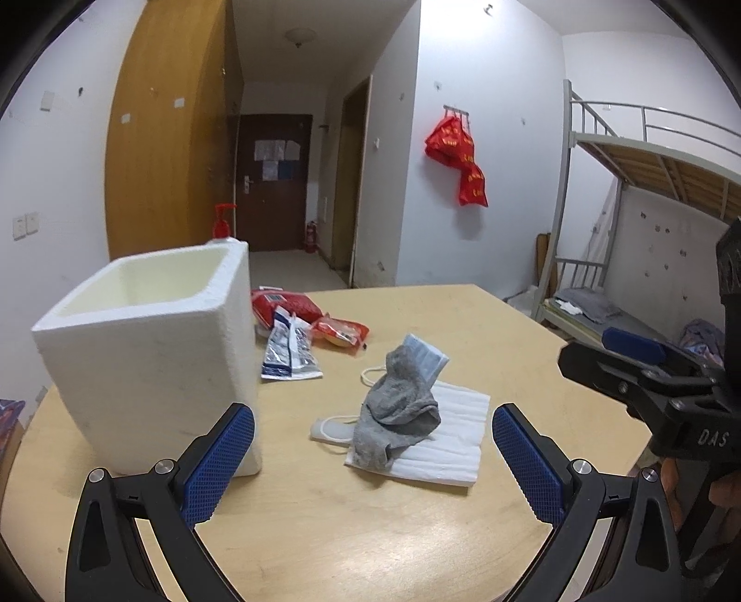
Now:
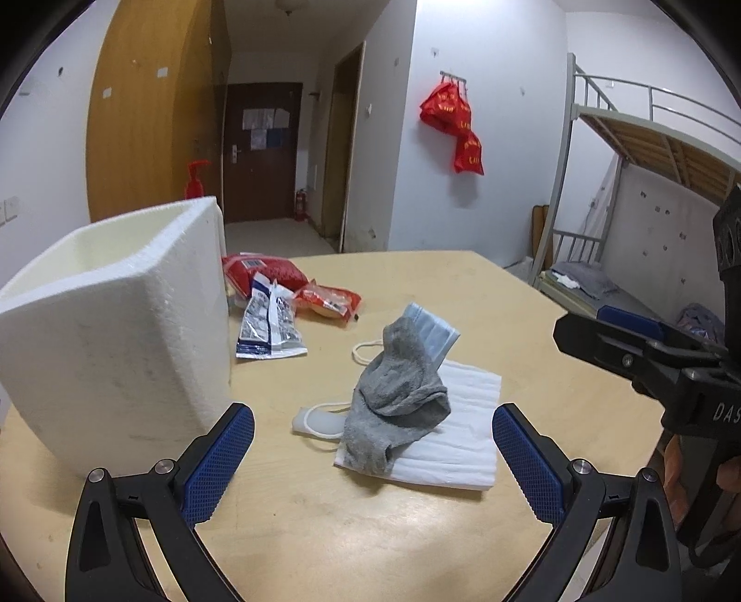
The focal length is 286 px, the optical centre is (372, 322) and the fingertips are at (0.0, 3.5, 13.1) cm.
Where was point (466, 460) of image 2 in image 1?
[454, 461]
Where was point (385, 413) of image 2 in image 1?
[386, 422]
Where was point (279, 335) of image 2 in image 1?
[298, 360]
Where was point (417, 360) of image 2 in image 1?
[413, 380]
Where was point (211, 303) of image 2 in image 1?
[247, 332]
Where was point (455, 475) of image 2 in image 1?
[444, 473]
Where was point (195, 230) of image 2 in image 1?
[238, 274]
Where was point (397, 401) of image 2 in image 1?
[396, 413]
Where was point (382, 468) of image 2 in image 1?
[383, 464]
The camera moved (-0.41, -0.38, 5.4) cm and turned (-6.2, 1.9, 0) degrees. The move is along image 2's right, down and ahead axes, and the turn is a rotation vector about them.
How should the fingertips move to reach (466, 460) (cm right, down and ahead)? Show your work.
Match in image 1: (454, 461)
Lens distortion: large, but it mostly cancels out here
Corrected for the turn = (454, 461) rotated by (6.2, -1.9, 0) degrees = (440, 424)
Shift in y = 424 − 460 = -36 px
Pixels from centre = 424 − 322 = 102 px
Depth = (focal length × move down − pixels from centre × move ahead) / shift = (286 × (-0.38) − 102 × 5.4) / (-36) = (-108.68 − 550.8) / (-36) = -659.48 / (-36) = 18.3 cm
Right of the camera ≈ 6.9 cm
Down from the camera ≈ 10.1 cm
Offset = (right, down, depth) − fingertips = (6.9, 10.1, 18.3) − (0.0, 3.5, 13.1) = (6.9, 6.6, 5.2) cm
Between the fingers? no
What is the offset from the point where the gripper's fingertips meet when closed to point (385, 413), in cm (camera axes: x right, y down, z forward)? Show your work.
Match in image 1: (386, 422)
Lens distortion: too large to triangulate
Estimated depth ≈ 20.5 cm
Right of the camera ≈ 1.0 cm
Down from the camera ≈ 6.8 cm
Offset = (right, down, depth) − fingertips = (1.0, 6.8, 20.5) − (0.0, 3.5, 13.1) = (1.0, 3.3, 7.4) cm
Between the fingers? no
